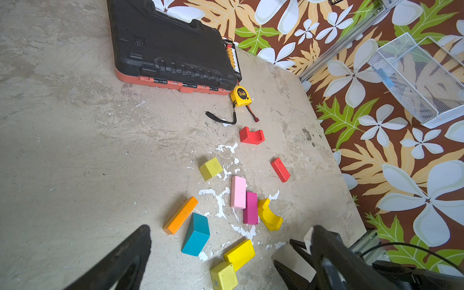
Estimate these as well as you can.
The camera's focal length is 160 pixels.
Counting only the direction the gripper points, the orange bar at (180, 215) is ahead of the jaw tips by 5 in.
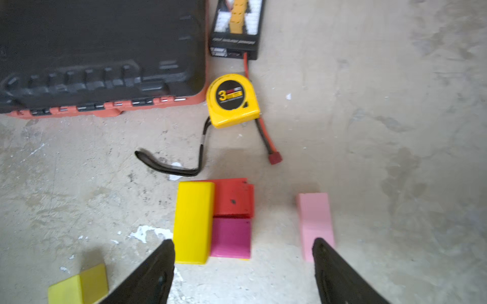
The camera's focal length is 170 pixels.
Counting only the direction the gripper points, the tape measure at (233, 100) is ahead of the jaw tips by 5 in.
